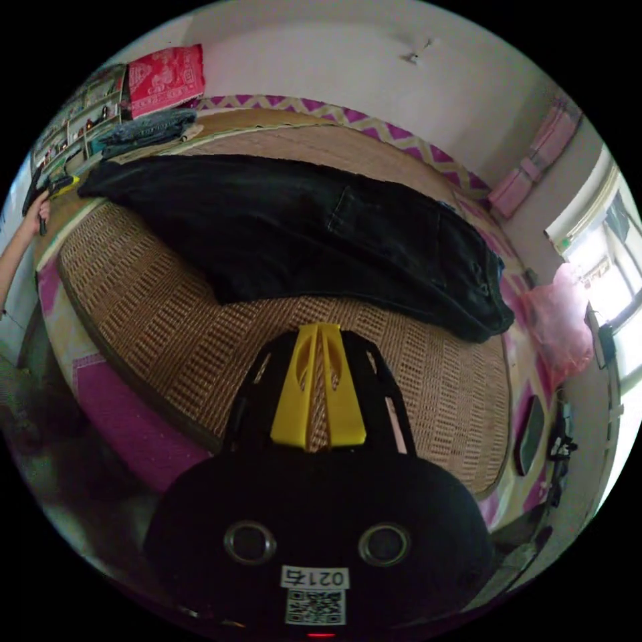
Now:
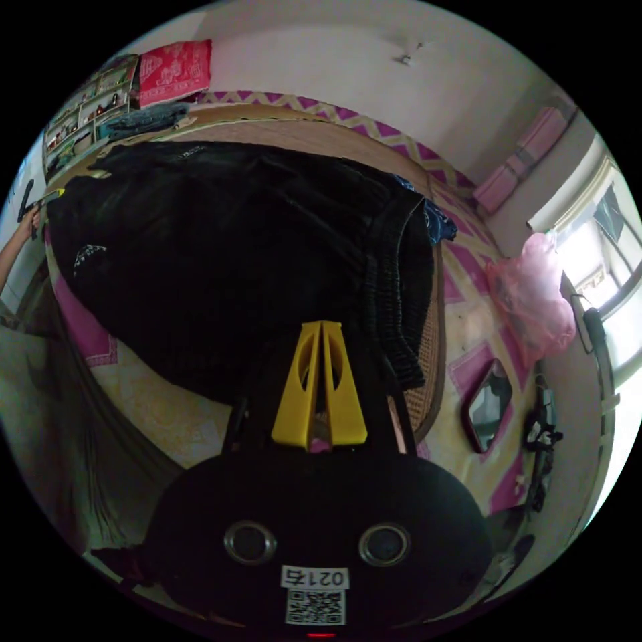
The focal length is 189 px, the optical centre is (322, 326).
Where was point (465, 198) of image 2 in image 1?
[480, 200]
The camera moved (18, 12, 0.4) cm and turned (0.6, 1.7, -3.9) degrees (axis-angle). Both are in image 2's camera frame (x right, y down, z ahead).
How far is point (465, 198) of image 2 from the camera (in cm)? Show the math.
In image 1: (480, 200)
Lens distortion: too large to triangulate
Estimated depth ≈ 129.3 cm
